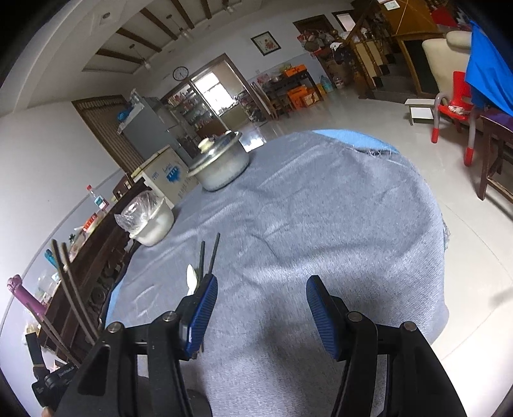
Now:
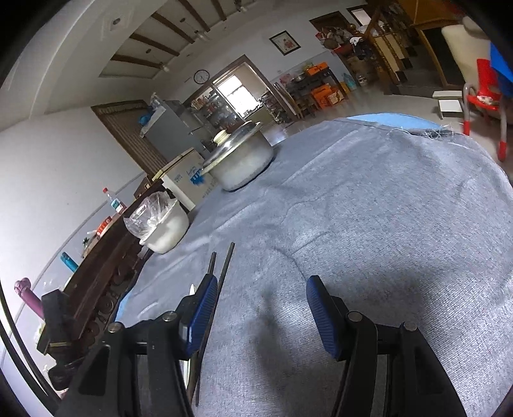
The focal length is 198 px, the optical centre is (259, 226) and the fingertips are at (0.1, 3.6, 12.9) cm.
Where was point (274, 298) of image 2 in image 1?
[254, 266]
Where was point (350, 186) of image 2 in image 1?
[307, 191]
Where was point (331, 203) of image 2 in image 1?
[292, 204]
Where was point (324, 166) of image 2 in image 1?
[290, 175]
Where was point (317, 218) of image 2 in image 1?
[282, 214]
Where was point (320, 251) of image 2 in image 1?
[283, 236]
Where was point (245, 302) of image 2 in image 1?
[232, 273]
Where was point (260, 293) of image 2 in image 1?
[243, 265]
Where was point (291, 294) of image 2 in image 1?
[265, 262]
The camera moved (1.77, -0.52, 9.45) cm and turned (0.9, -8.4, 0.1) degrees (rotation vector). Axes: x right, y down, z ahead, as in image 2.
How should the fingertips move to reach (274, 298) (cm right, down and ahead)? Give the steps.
Same point in image 1: (254, 266)
Lens distortion: too large to triangulate
Depth: about 17.4 cm
Right of the camera: about 1.4 cm
Down from the camera: about 6.7 cm
Offset = (right, down, depth) - fingertips = (1.4, 6.7, 17.4) - (0.1, 3.6, 12.9) = (1.3, 3.1, 4.5) cm
If I closed now, would that point be between the fingertips? no
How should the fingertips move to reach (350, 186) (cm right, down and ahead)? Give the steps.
Same point in image 1: (307, 191)
Lens distortion: too large to triangulate
Depth: about 21.7 cm
Right of the camera: about 11.0 cm
Down from the camera: about -4.8 cm
Offset = (right, down, depth) - fingertips = (11.0, -4.8, 21.7) - (0.1, 3.6, 12.9) = (10.9, -8.4, 8.8) cm
If I closed now, would that point be between the fingertips? no
